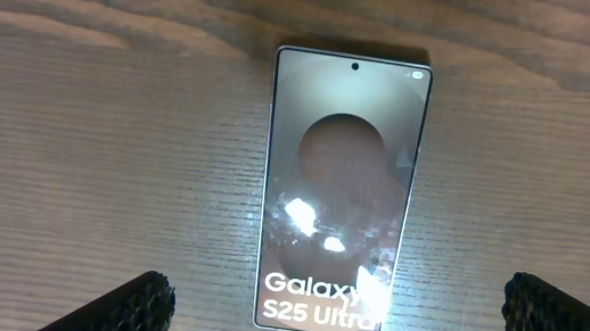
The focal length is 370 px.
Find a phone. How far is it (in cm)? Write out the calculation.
Pixel: (350, 99)
Endpoints: (266, 185), (408, 202)
Apparent size = √((408 - 266)² + (202 - 185)²) = 143 px
Real size ≈ 7.6 cm
Distance from the camera = focal length × real size / apparent size = 370 × 7.6 / 143 = 19.7 cm
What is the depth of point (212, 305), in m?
0.224
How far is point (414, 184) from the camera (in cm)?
20.4
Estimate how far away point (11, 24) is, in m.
0.177
